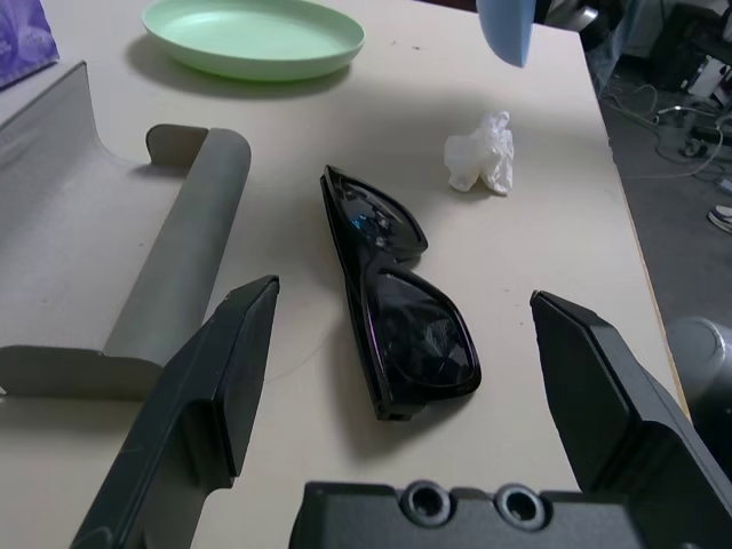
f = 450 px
Checking: how far is the point at (158, 444) from the point at (349, 376)? Answer in centimetres. Reply in plain English.
Answer:
The distance of the point at (158, 444) from the point at (349, 376) is about 11.3 cm.
Compare the depth of the point at (153, 112) and the point at (158, 444). Which is farther? Reply in plain English.
Answer:
Given the point at (153, 112) and the point at (158, 444), the farther one from the lens is the point at (153, 112).
camera to the point at (375, 120) distance pls
Answer in centimetres. Reply in plain English.
Answer:
In this image, the depth of the point at (375, 120) is roughly 34.7 cm.
If I drew a straight line from the point at (375, 120) to the point at (448, 142), how long would it be? Answer in centimetres. Reply in plain English.
Answer:
The Euclidean distance from the point at (375, 120) to the point at (448, 142) measures 8.2 cm.
Camera-to-point at (248, 159) range? Answer in centimetres. Reply in plain English.
Answer:
As far as I can tell, the point at (248, 159) is 26.0 cm from the camera.
